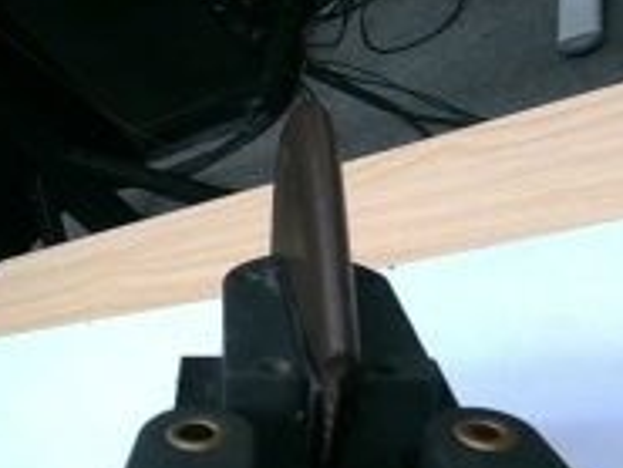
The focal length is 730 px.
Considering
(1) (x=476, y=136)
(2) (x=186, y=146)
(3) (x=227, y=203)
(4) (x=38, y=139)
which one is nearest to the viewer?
(1) (x=476, y=136)

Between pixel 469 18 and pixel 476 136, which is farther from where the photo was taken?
pixel 469 18

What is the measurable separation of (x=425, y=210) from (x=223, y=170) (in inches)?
53.30

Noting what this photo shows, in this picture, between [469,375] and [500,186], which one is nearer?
[469,375]

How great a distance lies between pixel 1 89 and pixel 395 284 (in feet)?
4.221

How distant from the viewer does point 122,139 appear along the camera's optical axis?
1.600 metres

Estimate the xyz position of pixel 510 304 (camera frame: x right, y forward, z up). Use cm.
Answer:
(7.5, 28.7, -2.7)

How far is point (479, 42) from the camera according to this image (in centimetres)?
148.7

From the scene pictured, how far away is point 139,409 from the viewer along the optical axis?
1.183 feet

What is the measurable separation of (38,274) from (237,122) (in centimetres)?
119.2

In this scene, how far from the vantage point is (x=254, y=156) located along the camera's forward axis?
1662 mm

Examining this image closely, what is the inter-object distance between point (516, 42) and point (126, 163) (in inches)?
31.68

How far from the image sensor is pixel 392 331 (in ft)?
0.296

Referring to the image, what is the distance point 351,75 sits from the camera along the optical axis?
1.642 metres

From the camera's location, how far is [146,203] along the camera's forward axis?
178.9cm

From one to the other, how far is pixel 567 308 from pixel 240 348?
21.3cm

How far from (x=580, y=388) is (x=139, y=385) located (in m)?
0.217

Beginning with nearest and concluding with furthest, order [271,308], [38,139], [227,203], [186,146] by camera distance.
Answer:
[271,308]
[227,203]
[38,139]
[186,146]

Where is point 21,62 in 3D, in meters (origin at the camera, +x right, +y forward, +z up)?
(-0.563, 1.392, 0.335)

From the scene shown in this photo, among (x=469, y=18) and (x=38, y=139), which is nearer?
(x=38, y=139)

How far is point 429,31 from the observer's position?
5.229 feet

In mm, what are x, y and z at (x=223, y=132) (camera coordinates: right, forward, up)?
(-207, 1716, 235)

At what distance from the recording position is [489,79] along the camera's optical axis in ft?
4.598
